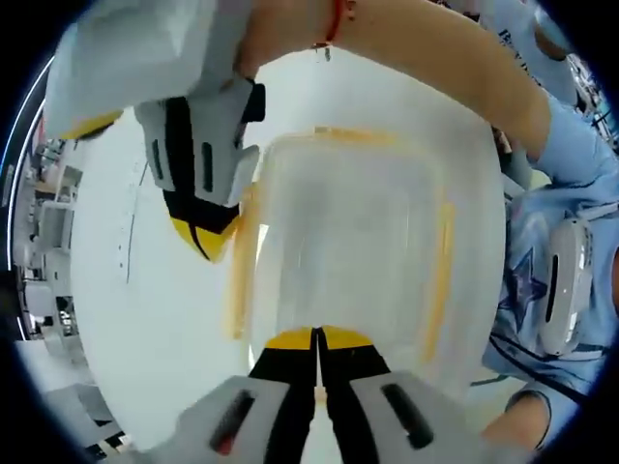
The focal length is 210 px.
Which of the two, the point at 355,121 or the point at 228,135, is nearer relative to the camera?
the point at 228,135

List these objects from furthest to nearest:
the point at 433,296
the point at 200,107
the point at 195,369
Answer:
the point at 195,369 → the point at 433,296 → the point at 200,107

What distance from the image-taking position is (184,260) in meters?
0.229

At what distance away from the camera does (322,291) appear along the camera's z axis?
0.200 m

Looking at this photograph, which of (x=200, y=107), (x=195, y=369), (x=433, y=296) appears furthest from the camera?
(x=195, y=369)

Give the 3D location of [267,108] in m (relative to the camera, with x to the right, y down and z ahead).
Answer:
(-0.064, -0.167, 0.238)

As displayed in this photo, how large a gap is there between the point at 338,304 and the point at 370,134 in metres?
0.190

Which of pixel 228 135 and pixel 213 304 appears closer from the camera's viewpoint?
pixel 228 135

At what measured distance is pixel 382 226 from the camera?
19.9 cm

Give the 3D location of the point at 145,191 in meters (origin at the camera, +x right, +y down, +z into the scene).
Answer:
(-0.292, -0.068, 0.259)

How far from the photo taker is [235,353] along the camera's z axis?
205 mm

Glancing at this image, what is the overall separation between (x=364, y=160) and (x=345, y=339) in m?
0.183

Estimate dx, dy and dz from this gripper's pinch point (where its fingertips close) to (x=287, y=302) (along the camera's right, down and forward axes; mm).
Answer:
(-25, 24, 79)

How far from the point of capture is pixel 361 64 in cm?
22.9

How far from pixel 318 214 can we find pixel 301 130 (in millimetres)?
108

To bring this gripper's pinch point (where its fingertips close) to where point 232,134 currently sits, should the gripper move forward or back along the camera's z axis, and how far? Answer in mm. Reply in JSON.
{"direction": "back", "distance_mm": 51}

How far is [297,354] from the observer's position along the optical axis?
0.237ft

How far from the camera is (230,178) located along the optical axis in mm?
88

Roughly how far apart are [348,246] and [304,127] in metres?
0.150

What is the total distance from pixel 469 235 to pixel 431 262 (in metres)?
0.060

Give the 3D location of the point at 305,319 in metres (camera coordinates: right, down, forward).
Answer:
(-0.010, 0.092, 0.199)

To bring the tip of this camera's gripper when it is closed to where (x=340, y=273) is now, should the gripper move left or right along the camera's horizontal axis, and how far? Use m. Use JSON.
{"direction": "right", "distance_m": 0.029}

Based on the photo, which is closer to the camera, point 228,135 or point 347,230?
point 228,135

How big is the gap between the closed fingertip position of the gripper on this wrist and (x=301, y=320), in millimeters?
87

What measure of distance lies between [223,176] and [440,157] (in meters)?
0.230

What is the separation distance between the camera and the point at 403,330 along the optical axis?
182 millimetres

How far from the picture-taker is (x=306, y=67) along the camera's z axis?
0.792 ft
